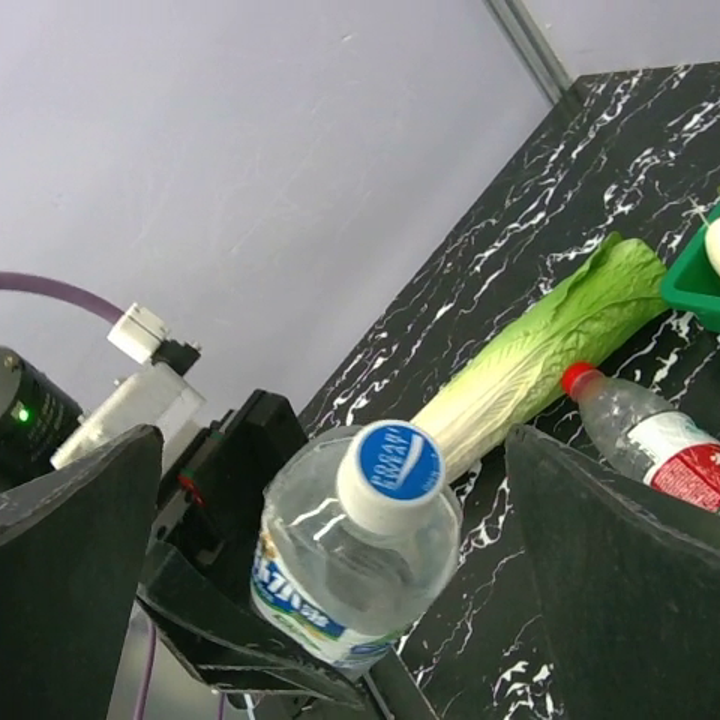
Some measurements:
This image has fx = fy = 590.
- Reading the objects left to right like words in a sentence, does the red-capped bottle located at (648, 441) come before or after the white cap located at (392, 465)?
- after
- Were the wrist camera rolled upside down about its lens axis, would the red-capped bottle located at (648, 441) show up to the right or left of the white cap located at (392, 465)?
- left
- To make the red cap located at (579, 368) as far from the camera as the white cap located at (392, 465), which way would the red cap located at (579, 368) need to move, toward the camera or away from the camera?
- toward the camera
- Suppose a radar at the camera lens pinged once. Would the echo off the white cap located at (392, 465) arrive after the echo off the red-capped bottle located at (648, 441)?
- no
